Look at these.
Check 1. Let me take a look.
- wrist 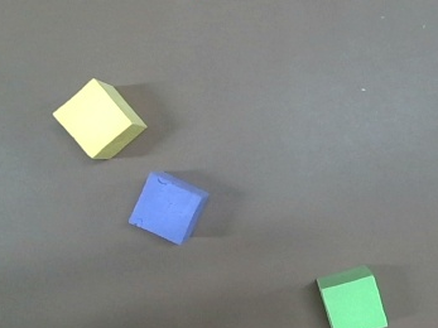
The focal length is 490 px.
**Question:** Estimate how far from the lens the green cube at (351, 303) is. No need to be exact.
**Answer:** 51 centimeters.

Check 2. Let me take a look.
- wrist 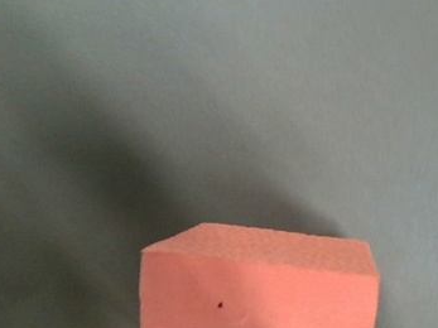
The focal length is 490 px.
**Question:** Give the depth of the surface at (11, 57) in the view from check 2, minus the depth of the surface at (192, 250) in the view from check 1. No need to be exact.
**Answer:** -37 centimeters.

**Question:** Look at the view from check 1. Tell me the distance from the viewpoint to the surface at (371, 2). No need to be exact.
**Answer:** 56 centimeters.

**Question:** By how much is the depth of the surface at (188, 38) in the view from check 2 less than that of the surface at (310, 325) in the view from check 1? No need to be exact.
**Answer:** 37 centimeters.

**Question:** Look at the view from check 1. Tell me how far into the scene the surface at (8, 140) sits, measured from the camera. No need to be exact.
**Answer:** 62 centimeters.

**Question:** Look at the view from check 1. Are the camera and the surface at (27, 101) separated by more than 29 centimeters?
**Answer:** Yes.

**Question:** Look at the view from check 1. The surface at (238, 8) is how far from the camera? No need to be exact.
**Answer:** 58 centimeters.

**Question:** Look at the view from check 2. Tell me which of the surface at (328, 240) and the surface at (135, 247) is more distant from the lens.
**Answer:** The surface at (135, 247).

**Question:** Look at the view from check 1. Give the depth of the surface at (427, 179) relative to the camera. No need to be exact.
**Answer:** 55 centimeters.

